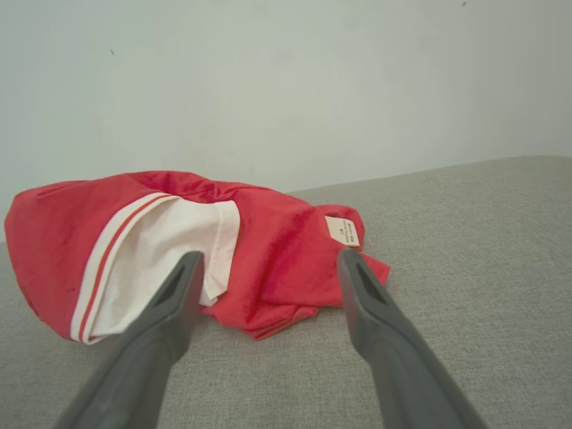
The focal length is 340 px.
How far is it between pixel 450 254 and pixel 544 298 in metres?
0.073

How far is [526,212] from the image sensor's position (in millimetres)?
319

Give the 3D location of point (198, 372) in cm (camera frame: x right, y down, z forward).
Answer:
(-5.9, 10.8, 21.7)

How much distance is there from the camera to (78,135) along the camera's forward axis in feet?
2.169

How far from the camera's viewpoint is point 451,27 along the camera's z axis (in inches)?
21.89

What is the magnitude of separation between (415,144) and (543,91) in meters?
0.219

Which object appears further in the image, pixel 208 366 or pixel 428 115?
pixel 428 115

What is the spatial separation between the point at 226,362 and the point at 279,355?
0.038 meters

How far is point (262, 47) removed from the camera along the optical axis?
58.6 centimetres

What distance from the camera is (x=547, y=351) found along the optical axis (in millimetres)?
187

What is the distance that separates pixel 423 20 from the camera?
55.5 centimetres

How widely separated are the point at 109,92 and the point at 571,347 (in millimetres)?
726

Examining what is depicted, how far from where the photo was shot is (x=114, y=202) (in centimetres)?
25.9

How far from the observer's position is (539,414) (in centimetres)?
15.9

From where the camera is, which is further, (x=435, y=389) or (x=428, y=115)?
(x=428, y=115)

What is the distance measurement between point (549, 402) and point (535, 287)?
9.2 cm

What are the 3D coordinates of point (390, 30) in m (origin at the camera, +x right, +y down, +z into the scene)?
(0.168, -0.293, 0.564)

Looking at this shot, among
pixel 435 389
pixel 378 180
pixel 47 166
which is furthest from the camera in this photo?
pixel 47 166

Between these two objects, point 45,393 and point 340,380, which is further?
point 45,393

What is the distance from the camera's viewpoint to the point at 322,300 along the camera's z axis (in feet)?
0.763

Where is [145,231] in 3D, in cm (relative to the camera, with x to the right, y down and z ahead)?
(-10.5, 1.3, 24.9)

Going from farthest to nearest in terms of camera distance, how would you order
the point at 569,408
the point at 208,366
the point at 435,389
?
the point at 208,366, the point at 569,408, the point at 435,389

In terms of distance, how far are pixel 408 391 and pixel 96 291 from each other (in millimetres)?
213
